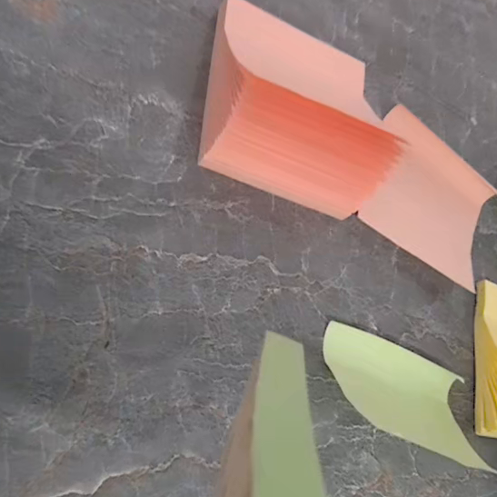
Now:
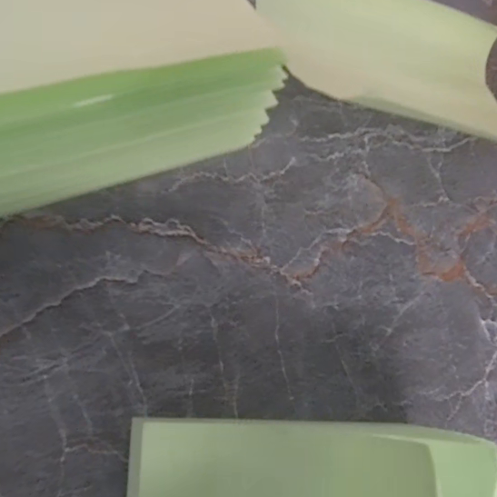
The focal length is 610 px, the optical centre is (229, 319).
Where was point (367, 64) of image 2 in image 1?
[381, 389]
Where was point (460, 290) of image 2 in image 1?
out of view
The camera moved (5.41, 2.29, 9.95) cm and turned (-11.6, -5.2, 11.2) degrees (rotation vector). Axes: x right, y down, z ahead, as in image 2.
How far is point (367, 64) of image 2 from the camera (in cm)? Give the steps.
In image 1: (381, 389)
Lens distortion: small, but non-square pixels can throw off triangulation
Depth: about 16.2 cm
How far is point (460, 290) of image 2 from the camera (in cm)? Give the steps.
In image 1: out of view, so can't triangulate
Depth: about 17.3 cm
